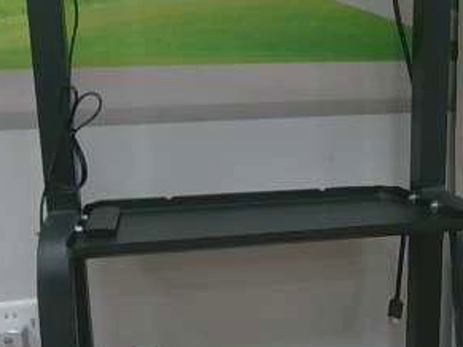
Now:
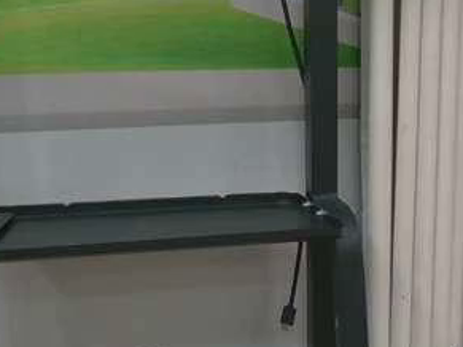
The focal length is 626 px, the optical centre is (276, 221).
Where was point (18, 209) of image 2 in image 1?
[121, 203]
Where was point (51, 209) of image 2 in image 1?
[158, 202]
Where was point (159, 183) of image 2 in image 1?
[258, 176]
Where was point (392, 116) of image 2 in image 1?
out of view
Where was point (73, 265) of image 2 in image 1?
[172, 259]
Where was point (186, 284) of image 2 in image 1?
[281, 278]
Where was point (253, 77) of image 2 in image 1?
[351, 69]
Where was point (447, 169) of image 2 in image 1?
out of view
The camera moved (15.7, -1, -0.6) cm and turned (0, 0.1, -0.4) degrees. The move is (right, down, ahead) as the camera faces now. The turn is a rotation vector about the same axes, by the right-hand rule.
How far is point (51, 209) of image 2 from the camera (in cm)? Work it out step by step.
Same point in image 1: (158, 202)
Lens distortion: small
Without the rotation = (158, 202) rotated by (0, -0.1, 0.4) degrees = (157, 201)
Parallax in x = 157 − 51 = 106 px
Pixels from centre = 157 − 276 = -119 px
Depth = (focal length × move right − pixels from centre × move ahead) / parallax = (626 × 15.7 − (-119) × (-0.6)) / 106 = (9828.2 − 71.4) / 106 = 9756.8 / 106 = 92.0 cm
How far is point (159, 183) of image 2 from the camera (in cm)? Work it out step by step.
Same point in image 1: (258, 176)
Lens distortion: small
Without the rotation = (258, 176) rotated by (0, -0.1, 0.4) degrees = (257, 176)
Parallax in x = 257 − 159 = 98 px
Pixels from centre = 257 − 276 = -19 px
Depth = (focal length × move right − pixels from centre × move ahead) / parallax = (626 × 15.7 − (-19) × (-0.6)) / 98 = (9828.2 − 11.4) / 98 = 9816.8 / 98 = 100.2 cm
